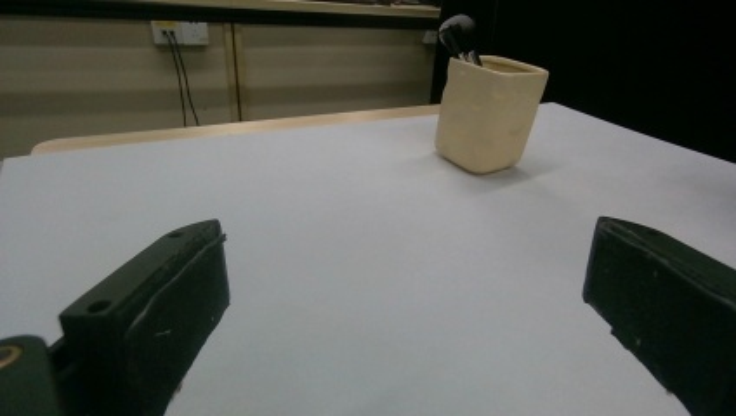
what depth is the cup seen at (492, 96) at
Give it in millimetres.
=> 358
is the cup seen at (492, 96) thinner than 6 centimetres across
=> No
